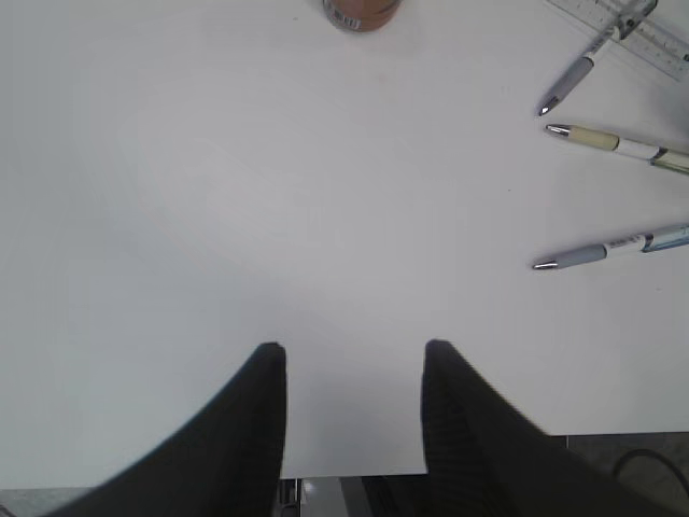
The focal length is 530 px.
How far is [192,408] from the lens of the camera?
37.0 cm

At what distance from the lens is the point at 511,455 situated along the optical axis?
75mm

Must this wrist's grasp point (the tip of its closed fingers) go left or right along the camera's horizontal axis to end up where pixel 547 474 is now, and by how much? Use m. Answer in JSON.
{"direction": "right", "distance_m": 0.024}

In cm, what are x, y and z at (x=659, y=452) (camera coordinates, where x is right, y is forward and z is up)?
(27.2, 46.0, -18.2)

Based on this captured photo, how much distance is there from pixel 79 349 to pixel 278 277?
5.58 inches

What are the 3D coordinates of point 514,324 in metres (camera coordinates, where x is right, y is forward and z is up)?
(0.127, 0.398, -0.062)

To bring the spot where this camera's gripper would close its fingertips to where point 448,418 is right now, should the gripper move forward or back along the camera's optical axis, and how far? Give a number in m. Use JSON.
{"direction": "back", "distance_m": 0.026}

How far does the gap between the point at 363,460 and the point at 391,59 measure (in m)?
0.292

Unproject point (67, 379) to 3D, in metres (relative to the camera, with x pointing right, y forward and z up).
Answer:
(-0.187, 0.361, -0.093)

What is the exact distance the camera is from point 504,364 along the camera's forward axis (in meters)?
0.397

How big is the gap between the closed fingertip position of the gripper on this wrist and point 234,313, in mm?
266

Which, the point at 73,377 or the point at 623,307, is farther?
the point at 623,307

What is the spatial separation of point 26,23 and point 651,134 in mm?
459

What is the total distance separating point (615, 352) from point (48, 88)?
450mm

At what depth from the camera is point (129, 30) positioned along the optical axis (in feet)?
1.204

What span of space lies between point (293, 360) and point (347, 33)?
0.238 metres

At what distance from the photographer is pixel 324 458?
38.1 cm

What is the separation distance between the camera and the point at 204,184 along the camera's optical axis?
1.221 ft

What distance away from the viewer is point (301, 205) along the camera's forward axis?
380 millimetres

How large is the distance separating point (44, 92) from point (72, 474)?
259 mm

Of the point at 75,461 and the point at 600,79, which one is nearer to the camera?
the point at 75,461

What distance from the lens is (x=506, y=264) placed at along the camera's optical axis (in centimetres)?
39.8

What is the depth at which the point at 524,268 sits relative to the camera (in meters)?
0.399

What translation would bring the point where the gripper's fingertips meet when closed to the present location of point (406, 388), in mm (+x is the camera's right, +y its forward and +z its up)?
(43, 268, -75)

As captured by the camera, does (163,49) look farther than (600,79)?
No
